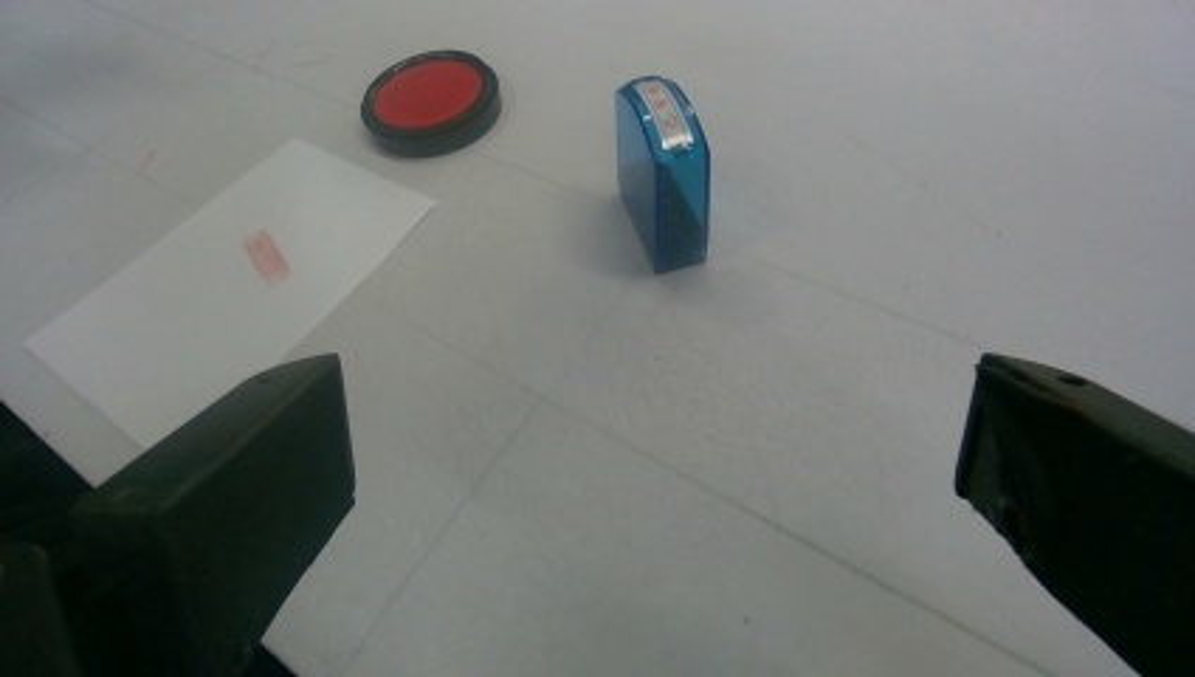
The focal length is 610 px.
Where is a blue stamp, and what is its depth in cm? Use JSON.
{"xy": [663, 173], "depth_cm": 20.6}
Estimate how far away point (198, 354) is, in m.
0.24
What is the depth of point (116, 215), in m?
0.29
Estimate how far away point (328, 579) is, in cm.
18.8
